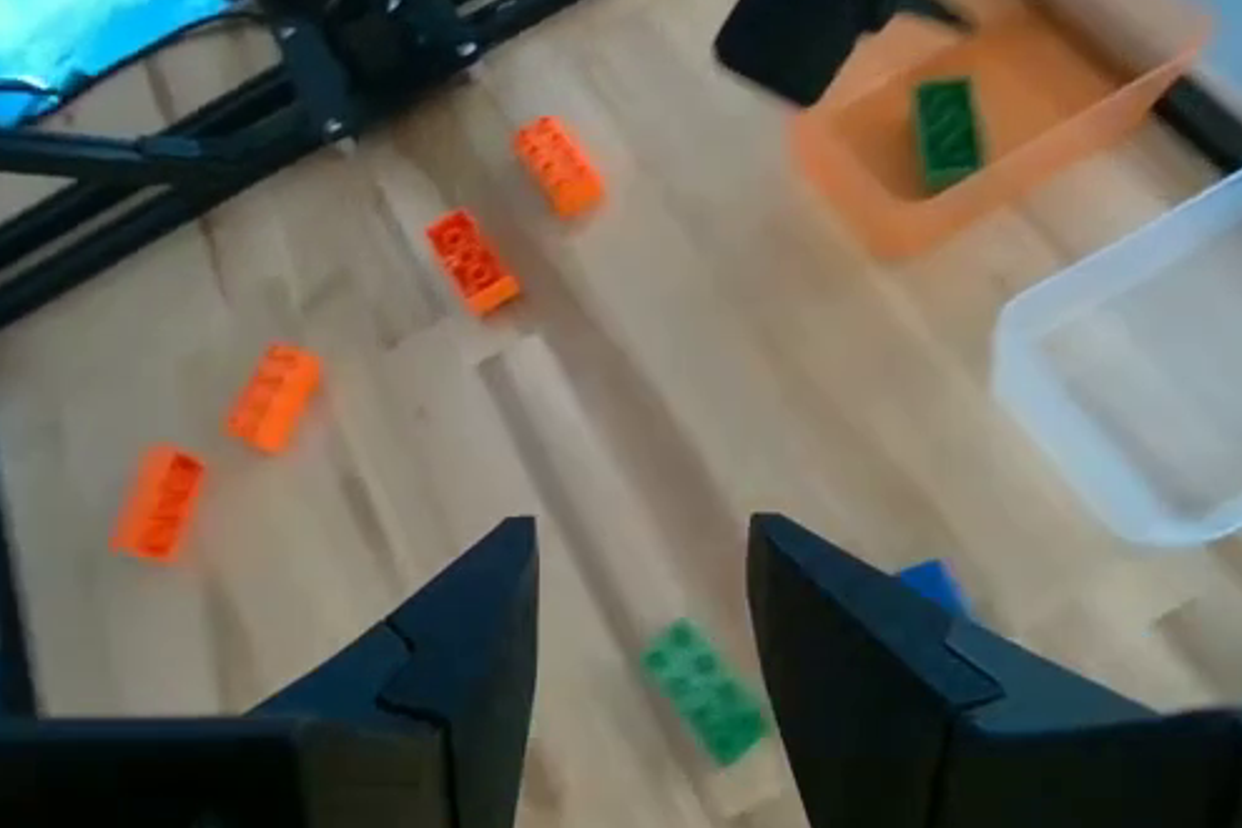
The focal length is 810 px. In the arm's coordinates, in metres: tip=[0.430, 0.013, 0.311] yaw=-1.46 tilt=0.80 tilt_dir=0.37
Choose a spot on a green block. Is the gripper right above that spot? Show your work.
Green block: at (713, 698)
Going straight down, the gripper lands at: (762, 700)
Gap right in the picture ≈ -0.023 m
Gap up in the picture ≈ 0.001 m
Picture right, in the arm's axes = (cos(yaw), sin(yaw)) = (cos(-1.46), sin(-1.46)) = (0.111, -0.994)
Picture up, in the arm's axes = (-sin(yaw), cos(yaw)) = (0.994, 0.111)
Move = gap right × picture right + gap up × picture up = -0.023 × (0.111, -0.994) + 0.001 × (0.994, 0.111) = (-0.002, 0.023) m
Target = tip + move = (0.430, 0.013) + (-0.002, 0.023) = (0.428, 0.036) m
Distance to move = √((-0.002)² + 0.023²) = 0.023 m
Lined up (within 0.02 m)? 0.023 ≥ 0.02, so no
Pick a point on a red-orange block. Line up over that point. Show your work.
Red-orange block: at (161, 503)
Going straight down, the gripper lands at: (762, 700)
Gap right in the picture ≈ -0.331 m
Gap up in the picture ≈ 0.108 m
Picture right, in the arm's axes = (cos(yaw), sin(yaw)) = (cos(-1.46), sin(-1.46)) = (0.111, -0.994)
Picture up, in the arm's axes = (-sin(yaw), cos(yaw)) = (0.994, 0.111)
Move = gap right × picture right + gap up × picture up = -0.331 × (0.111, -0.994) + 0.108 × (0.994, 0.111) = (0.071, 0.341) m
Target = tip + move = (0.430, 0.013) + (0.071, 0.341) = (0.501, 0.354) m
Distance to move = √(0.071² + 0.341²) = 0.348 m
Lined up before the move (within 0.02 m)? 0.348 ≥ 0.02, so no
